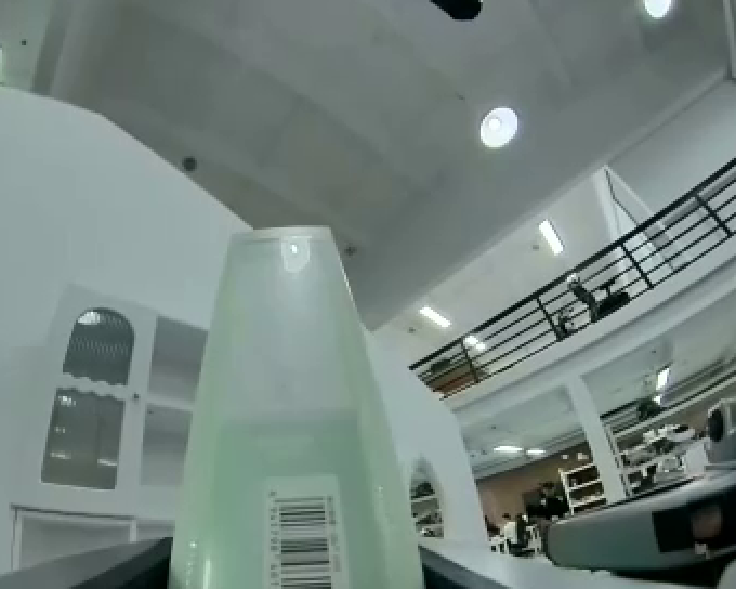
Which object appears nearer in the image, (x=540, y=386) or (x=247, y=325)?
(x=247, y=325)

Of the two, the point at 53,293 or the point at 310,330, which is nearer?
the point at 310,330

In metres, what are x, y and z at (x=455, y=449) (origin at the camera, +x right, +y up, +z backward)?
(0.766, -1.223, -2.520)

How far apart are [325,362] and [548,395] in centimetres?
541.6

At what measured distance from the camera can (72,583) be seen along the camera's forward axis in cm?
3.5

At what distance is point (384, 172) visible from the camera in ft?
17.354

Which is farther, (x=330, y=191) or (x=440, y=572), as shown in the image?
(x=330, y=191)

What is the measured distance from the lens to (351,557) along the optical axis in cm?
6.7

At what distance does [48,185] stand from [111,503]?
1533mm

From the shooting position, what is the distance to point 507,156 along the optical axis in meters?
5.014

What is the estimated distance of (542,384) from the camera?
4155mm

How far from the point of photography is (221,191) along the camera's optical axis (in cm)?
463.1

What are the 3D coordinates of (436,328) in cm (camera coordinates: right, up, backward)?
(135.6, -63.6, -663.0)

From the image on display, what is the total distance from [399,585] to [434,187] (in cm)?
598.4

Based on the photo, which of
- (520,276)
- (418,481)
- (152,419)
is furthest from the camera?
(520,276)

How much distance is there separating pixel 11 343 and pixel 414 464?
2094 millimetres

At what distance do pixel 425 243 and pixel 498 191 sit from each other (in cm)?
141.6

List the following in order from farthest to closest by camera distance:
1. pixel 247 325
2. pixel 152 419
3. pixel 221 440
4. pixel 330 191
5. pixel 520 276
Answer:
pixel 520 276, pixel 330 191, pixel 152 419, pixel 247 325, pixel 221 440

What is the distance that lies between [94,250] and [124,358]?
0.739 metres

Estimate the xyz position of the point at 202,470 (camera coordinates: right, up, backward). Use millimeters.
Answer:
(-50, -53, -81)

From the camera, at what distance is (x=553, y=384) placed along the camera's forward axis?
404.6cm

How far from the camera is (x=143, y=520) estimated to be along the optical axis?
2.181 ft

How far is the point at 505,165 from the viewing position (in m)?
5.052
